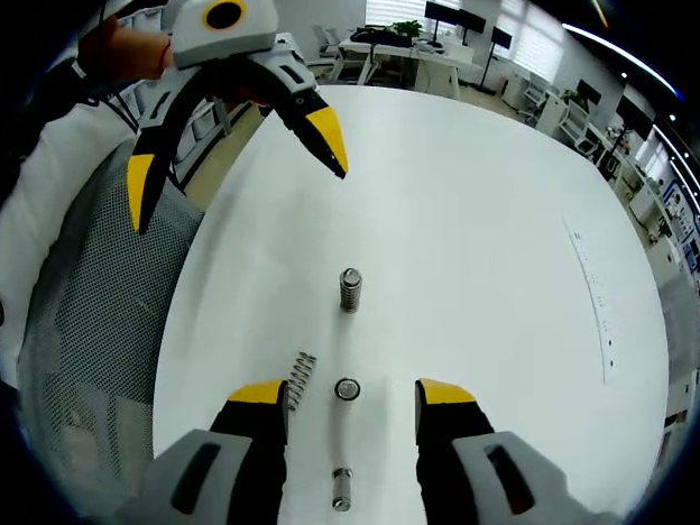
Depth to point (441, 120), please. Use inches. Roughly is fine. 17
Please report the distance between the lens and point (499, 367). Use inches. Roughly is fine. 7
From where this photo was taken, how far away is point (390, 263)? Use inches. Roughly is fine. 9
Measure how far point (499, 367) and point (390, 263) are from each other. Use inches. Roughly is fine. 6
